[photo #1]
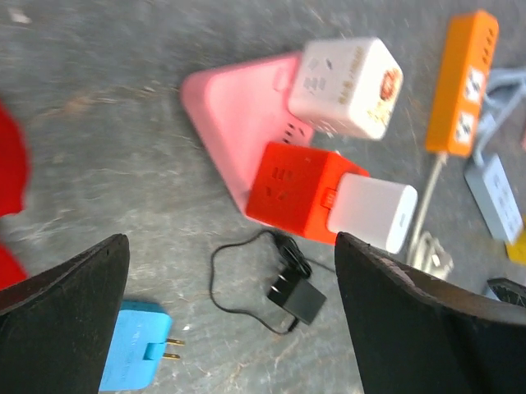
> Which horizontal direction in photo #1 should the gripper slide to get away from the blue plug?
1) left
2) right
2) right
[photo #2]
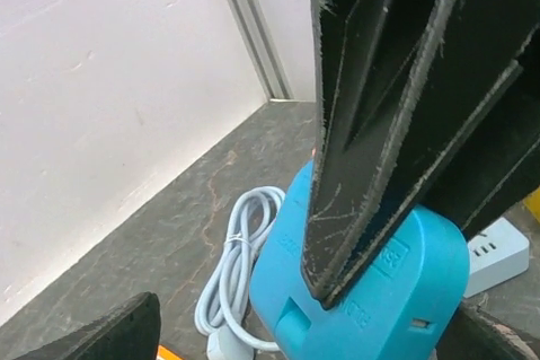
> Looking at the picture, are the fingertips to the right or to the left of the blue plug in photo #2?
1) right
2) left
2) left
